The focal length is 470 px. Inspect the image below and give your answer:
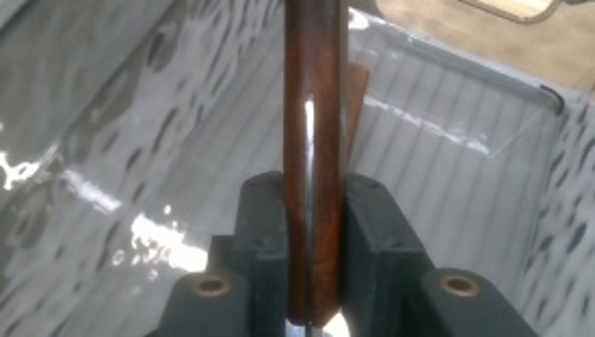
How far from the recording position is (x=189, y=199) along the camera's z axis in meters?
0.193

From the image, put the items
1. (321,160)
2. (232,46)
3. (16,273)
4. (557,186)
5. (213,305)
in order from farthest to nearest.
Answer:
(232,46), (557,186), (16,273), (321,160), (213,305)

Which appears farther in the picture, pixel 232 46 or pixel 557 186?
pixel 232 46

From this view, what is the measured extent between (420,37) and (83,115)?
0.166m

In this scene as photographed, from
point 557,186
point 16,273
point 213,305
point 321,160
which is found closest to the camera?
point 213,305

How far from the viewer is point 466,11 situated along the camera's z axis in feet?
0.736

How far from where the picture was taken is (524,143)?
22.6 cm

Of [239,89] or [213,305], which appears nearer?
[213,305]

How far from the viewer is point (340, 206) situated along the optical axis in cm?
8.8

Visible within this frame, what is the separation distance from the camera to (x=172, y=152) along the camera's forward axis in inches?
7.93

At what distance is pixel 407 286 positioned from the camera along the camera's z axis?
2.88 inches

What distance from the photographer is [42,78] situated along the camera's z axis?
5.98 inches

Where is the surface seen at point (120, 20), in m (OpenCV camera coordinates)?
(-0.071, -0.059, 0.184)

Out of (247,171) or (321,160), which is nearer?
(321,160)

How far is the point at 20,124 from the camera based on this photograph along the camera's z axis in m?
0.150

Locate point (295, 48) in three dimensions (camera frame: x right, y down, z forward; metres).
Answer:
(-0.001, -0.021, 0.085)

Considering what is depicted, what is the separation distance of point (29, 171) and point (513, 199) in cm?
19.8

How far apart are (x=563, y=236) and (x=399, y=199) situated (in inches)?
2.43

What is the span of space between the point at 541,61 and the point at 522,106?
22mm

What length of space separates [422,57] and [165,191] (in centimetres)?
14.3

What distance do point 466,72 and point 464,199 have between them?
0.070 meters

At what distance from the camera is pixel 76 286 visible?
0.567 feet

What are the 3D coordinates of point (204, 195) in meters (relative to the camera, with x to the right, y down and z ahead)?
(-0.039, 0.011, 0.195)
